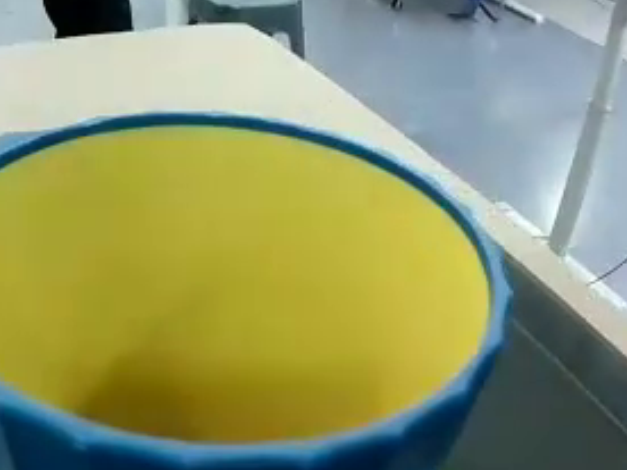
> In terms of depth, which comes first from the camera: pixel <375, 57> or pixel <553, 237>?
pixel <553, 237>
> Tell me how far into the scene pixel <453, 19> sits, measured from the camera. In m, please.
about 3.5 m
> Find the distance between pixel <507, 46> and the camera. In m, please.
about 3.3 m
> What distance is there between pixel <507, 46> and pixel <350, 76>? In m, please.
about 0.9 m
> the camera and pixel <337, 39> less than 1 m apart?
no
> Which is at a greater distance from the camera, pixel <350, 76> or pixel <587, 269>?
pixel <350, 76>
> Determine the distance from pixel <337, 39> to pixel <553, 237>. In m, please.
about 1.5 m
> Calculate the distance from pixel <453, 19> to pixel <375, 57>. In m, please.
about 0.7 m
